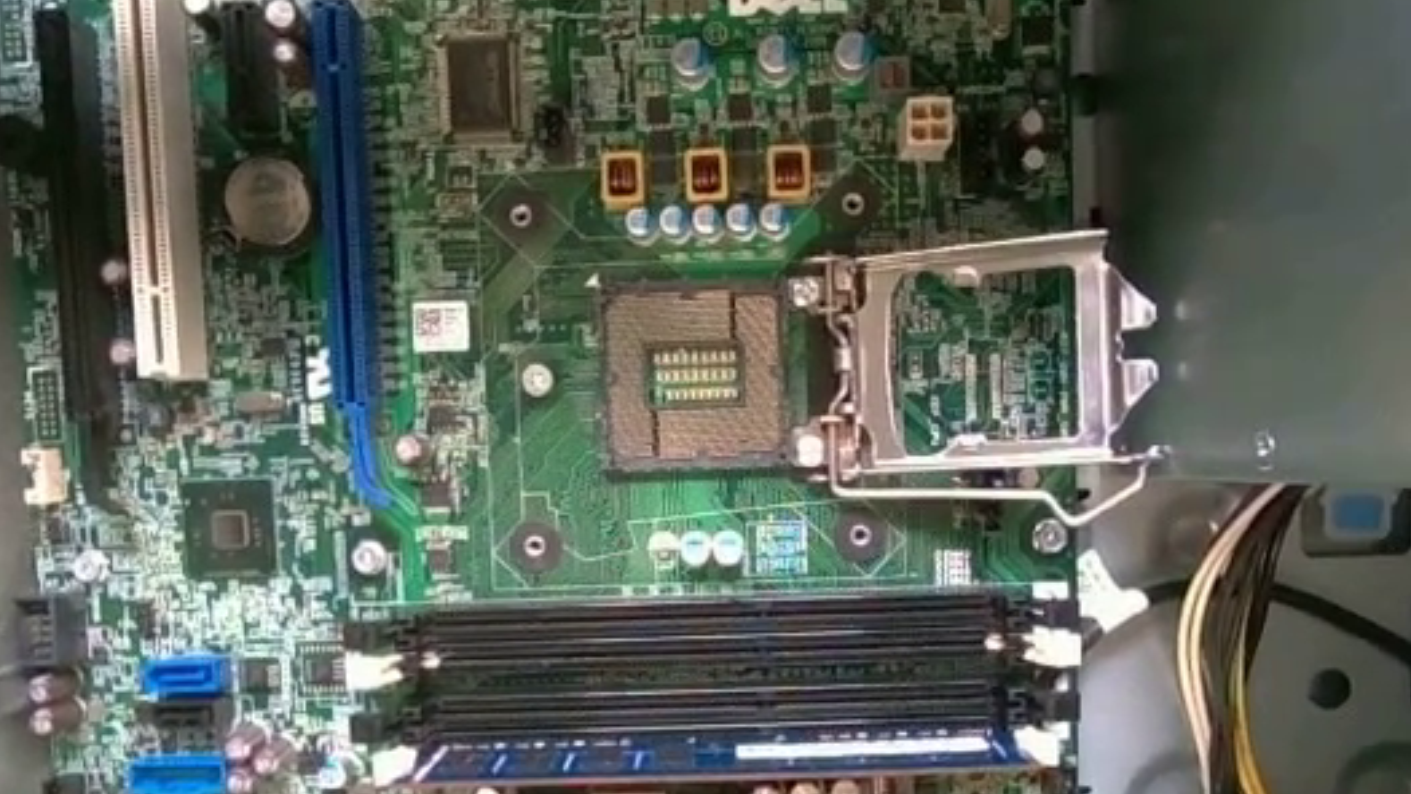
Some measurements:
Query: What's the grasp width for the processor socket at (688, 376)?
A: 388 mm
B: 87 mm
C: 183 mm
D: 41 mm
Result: D
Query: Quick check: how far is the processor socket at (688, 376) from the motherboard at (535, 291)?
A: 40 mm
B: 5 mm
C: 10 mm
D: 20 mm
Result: A
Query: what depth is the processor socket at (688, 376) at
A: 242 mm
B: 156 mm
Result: A
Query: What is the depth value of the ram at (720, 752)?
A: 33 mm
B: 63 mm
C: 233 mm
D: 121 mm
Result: C
